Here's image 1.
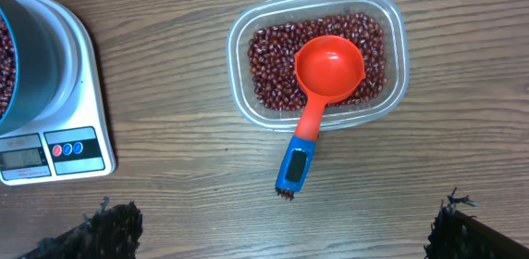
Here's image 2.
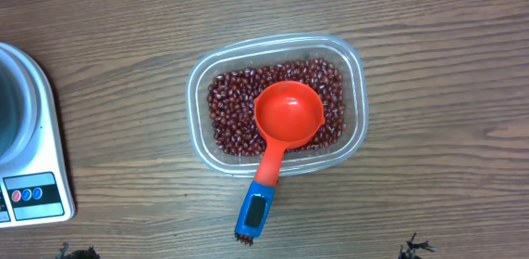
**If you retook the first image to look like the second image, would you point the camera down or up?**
up

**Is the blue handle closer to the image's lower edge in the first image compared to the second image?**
no

